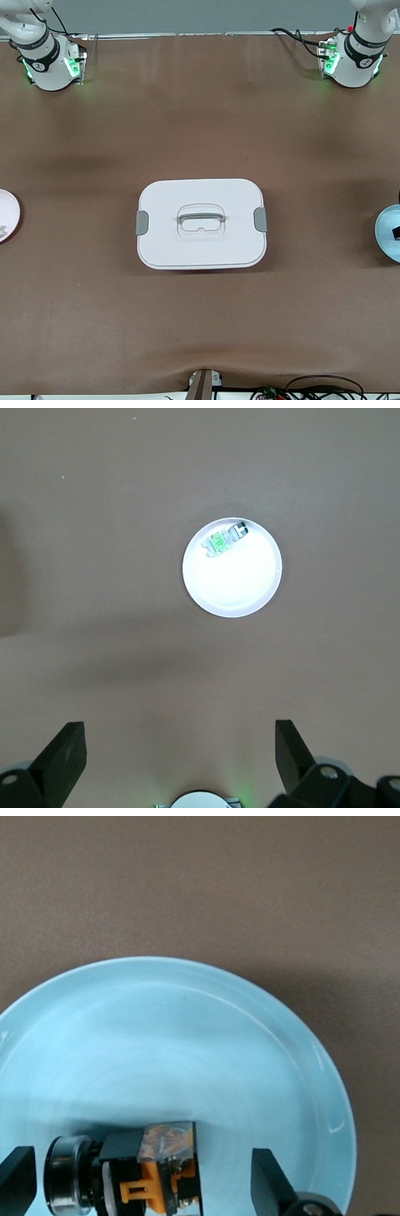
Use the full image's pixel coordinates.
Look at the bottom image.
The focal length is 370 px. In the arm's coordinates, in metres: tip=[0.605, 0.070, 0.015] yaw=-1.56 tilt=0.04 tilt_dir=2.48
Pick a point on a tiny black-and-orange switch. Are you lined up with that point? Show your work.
Tiny black-and-orange switch: at (145, 1188)
Spot straight below the gripper: (143, 1168)
Offset right in the image ≈ 0.001 m
Offset up in the image ≈ -0.002 m
Image right, in the arm's axes = (cos(yaw), sin(yaw)) = (cos(-1.56), sin(-1.56)) = (0.011, -1.000)
Image up, in the arm's axes = (-sin(yaw), cos(yaw)) = (1.000, 0.011)
Move = offset right · image right + offset up · image up = 0.001 · (0.011, -1.000) + (-0.002) · (1.000, 0.011) = (-0.002, -0.001) m
New position = tip + move = (0.605, 0.070) + (-0.002, -0.001) = (0.603, 0.069) m
Length of the move = √((-0.002)² + (-0.001)²) = 0.002 m
Lined up (within 0.02 m)? 0.002 < 0.02, so yes
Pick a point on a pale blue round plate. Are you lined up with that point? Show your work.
Pale blue round plate: at (145, 1036)
Spot straight below the gripper: (143, 1168)
Offset right in the image ≈ 0.001 m
Offset up in the image ≈ 0.058 m
Image right, in the arm's axes = (cos(yaw), sin(yaw)) = (cos(-1.56), sin(-1.56)) = (0.011, -1.000)
Image up, in the arm's axes = (-sin(yaw), cos(yaw)) = (1.000, 0.011)
Move = offset right · image right + offset up · image up = 0.001 · (0.011, -1.000) + 0.058 · (1.000, 0.011) = (0.058, 0.000) m
New position = tip + move = (0.605, 0.070) + (0.058, 0.000) = (0.663, 0.070) m
Length of the move = √(0.058² + 0.000²) = 0.058 m
Lined up (within 0.02 m)? 0.058 ≥ 0.02, so no
